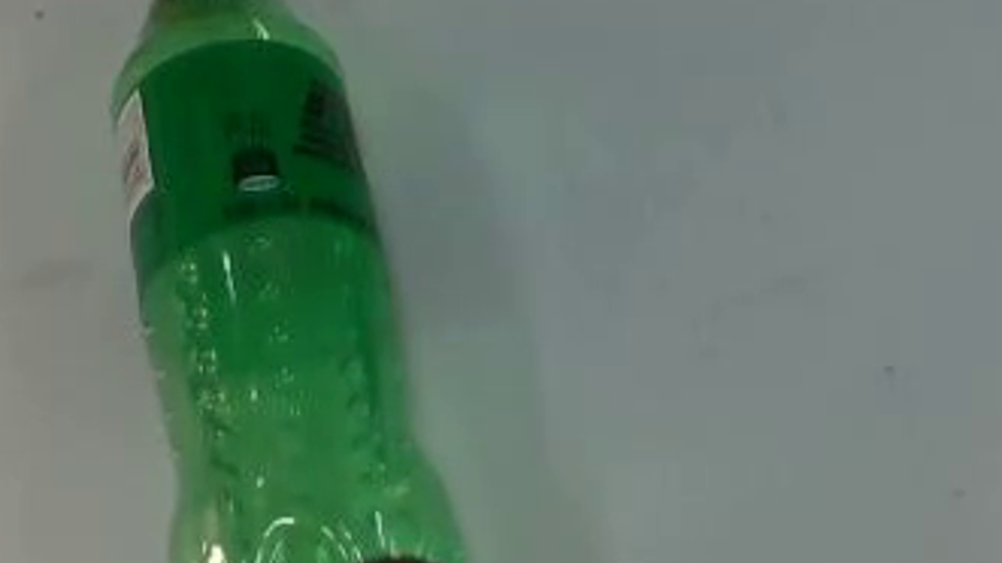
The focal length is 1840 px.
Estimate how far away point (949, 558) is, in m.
0.428
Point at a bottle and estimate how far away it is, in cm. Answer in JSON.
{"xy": [310, 485], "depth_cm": 36.8}
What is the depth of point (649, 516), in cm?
43.8
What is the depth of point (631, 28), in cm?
54.2
